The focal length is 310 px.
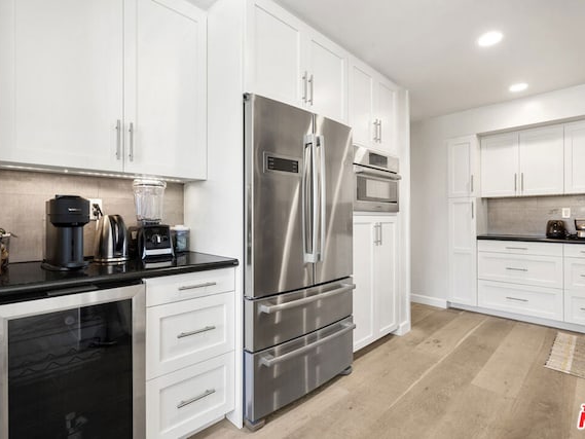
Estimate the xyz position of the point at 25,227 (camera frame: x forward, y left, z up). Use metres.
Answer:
(1.70, 1.43, -0.04)

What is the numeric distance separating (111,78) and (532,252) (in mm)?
4227

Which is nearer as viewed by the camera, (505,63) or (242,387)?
(242,387)

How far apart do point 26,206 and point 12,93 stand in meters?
0.61

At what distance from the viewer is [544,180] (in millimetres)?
3527

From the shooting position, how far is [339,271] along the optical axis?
2.29 m

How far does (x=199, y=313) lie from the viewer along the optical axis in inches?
65.3

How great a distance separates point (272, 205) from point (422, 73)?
2.17 meters

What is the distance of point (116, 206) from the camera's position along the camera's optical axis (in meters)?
2.00

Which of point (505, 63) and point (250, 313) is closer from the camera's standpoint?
point (250, 313)

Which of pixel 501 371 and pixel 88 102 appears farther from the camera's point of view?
pixel 501 371

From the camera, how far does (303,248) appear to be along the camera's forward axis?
198 centimetres

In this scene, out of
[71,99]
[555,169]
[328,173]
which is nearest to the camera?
[71,99]

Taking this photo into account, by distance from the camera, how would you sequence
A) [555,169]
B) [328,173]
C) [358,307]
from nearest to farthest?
[328,173] < [358,307] < [555,169]

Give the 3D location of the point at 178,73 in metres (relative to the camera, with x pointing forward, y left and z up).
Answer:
(1.92, 0.69, 0.89)

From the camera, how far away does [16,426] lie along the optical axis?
1.17 meters

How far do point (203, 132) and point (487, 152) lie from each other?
11.9 ft

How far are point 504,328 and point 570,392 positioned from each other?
1289 millimetres

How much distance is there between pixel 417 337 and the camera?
3.10 meters

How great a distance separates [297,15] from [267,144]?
39.5 inches

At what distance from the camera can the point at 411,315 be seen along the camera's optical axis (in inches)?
152

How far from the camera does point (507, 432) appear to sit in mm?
1722

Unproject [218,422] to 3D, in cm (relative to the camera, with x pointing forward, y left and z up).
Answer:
(185, 44, -120)
